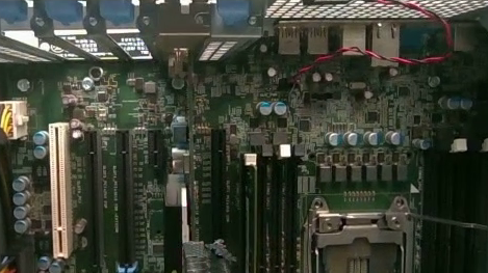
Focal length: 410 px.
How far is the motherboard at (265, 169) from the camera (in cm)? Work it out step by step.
Physical size ≈ 27.5 cm
Opposite edges: (13, 158), (423, 177)
Size in pixels = √((423 - 13)² + (177 - 158)²) = 410 px
Distance = focal length × physical size / size in pixels = 410 × 27.5 / 410 = 27.5 cm
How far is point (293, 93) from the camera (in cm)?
26.9
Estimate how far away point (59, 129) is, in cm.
25.3
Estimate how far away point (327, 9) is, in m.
0.21
